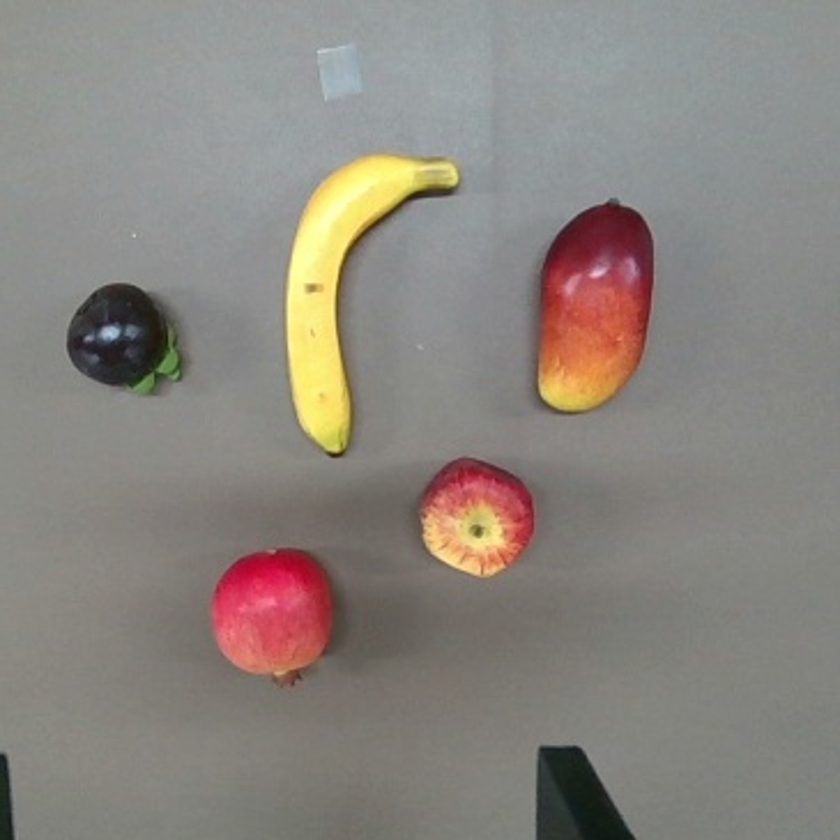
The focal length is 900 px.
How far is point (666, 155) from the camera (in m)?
0.531
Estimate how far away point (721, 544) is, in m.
0.572
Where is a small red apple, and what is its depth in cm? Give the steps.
Position in the image: (475, 502)
Edge pixels: (424, 491), (527, 542)
Size in pixels = sqrt((527 - 424)^2 + (542 - 491)^2) = 115 px
Real size: about 6.7 cm
Depth = focal length * real size / size in pixels = 900 * 6.7 / 115 = 52.4 cm
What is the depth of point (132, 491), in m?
0.601
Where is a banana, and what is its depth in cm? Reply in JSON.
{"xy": [367, 187], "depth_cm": 52.1}
